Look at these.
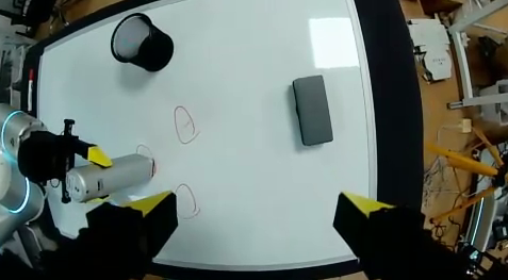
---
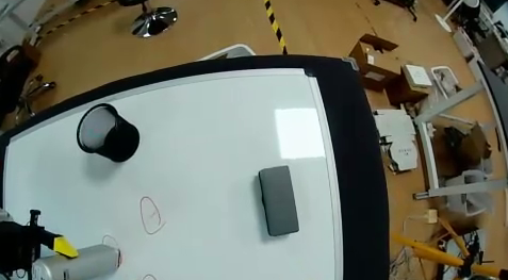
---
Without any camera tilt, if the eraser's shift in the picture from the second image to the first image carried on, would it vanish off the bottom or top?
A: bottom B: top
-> B: top
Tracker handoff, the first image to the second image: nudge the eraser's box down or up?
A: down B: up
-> A: down
